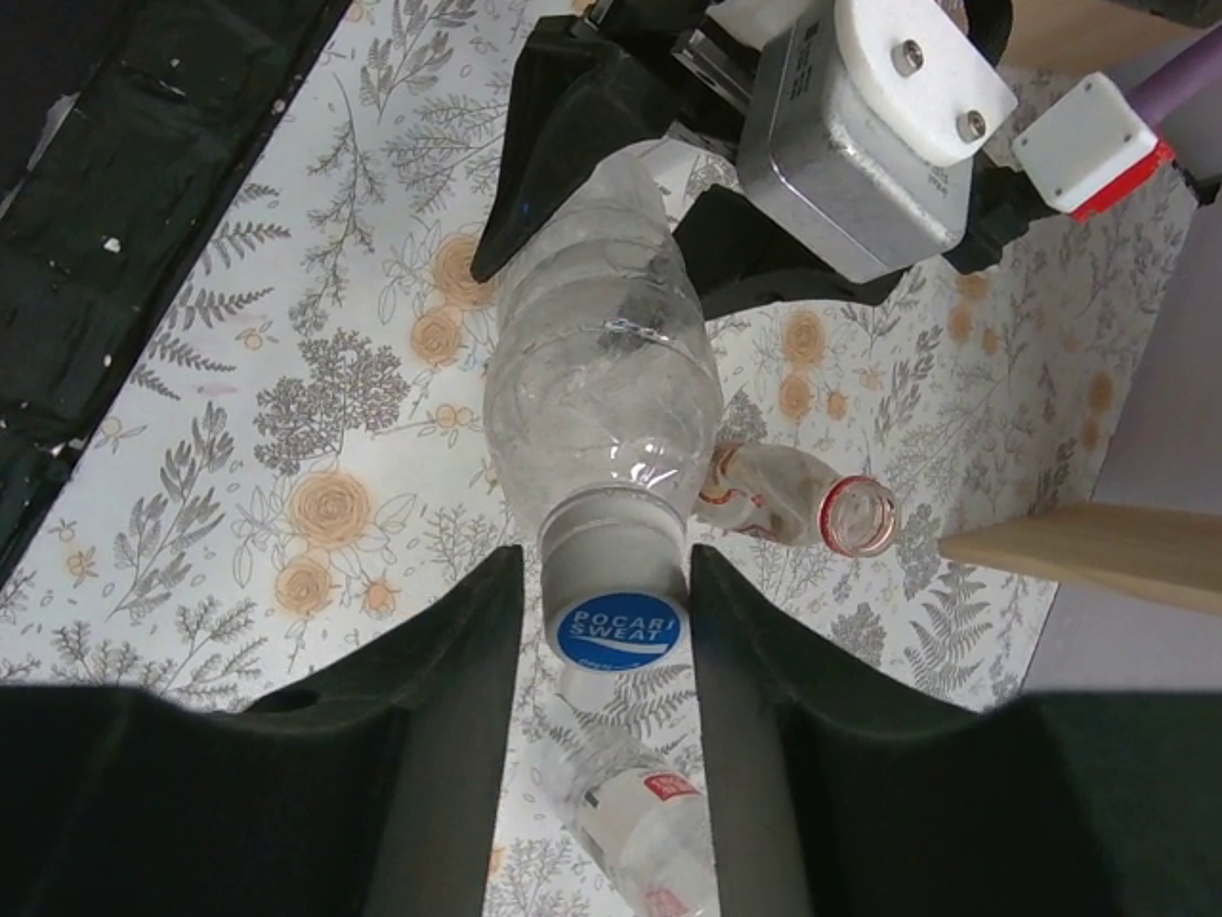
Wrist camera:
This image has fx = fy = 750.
(1) Could you tell me the width of the bottle at <604, 390>?
Solution: Approximately 5.9 cm.
